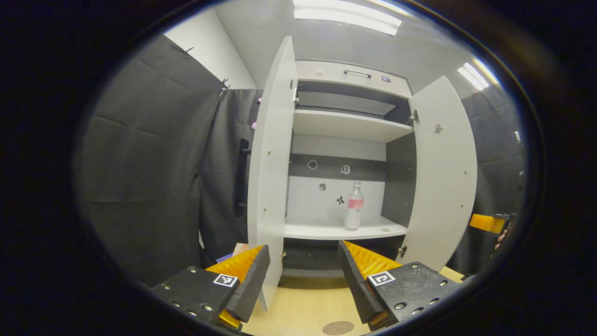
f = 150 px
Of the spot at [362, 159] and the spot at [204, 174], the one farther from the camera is the spot at [204, 174].
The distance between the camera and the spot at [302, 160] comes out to seventy-four centimetres.
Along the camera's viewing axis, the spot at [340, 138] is seventy-four centimetres out.
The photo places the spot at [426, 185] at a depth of thirty-seven centimetres.
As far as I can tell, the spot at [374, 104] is sixty-one centimetres from the camera.
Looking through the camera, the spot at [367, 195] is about seventy-two centimetres away.
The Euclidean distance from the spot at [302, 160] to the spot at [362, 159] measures thirty-one centimetres.
